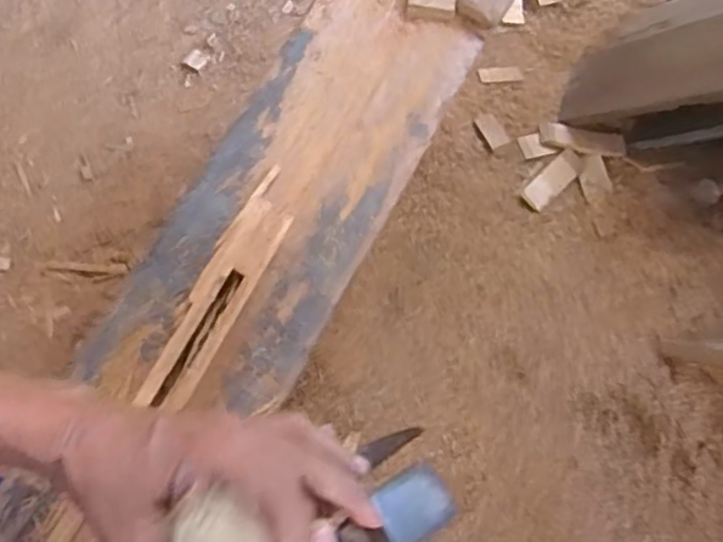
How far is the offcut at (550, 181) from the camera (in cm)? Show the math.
Edges: (526, 206), (579, 155)
Physical size ≈ 13.7 cm
Apparent size = √((579 − 526)² + (206 − 155)²) = 74 px
Focal length ≈ 710 px
Depth = focal length × physical size / apparent size = 710 × 13.7 / 74 = 131.4 cm
